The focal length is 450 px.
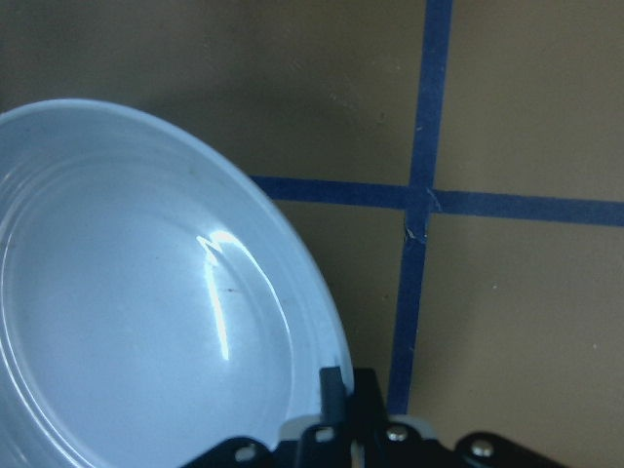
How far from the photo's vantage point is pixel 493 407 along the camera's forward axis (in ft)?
0.67

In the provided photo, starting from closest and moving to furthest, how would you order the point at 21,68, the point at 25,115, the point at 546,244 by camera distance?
1. the point at 25,115
2. the point at 546,244
3. the point at 21,68

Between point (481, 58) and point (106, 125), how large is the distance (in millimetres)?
143

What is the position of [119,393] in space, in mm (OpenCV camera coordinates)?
(-92, 75, 215)

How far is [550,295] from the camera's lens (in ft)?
0.62

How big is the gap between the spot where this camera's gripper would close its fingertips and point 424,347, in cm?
5.9

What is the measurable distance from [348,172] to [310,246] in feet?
0.12

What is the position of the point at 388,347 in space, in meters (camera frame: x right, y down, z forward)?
(0.034, 0.051, 0.208)

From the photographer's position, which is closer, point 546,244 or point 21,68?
point 546,244

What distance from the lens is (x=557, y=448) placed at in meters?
0.20

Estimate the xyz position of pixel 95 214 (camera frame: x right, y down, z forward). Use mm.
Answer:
(-93, -9, 194)

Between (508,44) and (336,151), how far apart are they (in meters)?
0.08

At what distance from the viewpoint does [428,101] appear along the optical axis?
0.590ft

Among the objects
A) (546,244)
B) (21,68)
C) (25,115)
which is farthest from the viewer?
(21,68)

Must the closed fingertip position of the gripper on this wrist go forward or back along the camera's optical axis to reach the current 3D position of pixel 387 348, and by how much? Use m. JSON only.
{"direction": "forward", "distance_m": 0.047}

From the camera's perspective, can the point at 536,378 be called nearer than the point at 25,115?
No

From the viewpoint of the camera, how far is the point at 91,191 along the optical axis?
188 mm

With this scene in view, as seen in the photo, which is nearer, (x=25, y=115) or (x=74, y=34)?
(x=25, y=115)

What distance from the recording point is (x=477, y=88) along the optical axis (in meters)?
0.18

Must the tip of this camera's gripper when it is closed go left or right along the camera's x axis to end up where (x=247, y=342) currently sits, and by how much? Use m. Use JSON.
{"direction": "left", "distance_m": 0.042}

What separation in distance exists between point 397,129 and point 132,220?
0.12m

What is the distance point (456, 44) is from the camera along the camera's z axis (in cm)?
17.3

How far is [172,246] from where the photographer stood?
0.645 ft

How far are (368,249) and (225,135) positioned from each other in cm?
8.0

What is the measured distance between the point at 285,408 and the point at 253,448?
10.0cm

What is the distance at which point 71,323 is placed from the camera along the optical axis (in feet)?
0.69

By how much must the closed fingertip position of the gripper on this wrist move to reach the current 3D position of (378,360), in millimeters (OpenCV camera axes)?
(18, 0, 49)
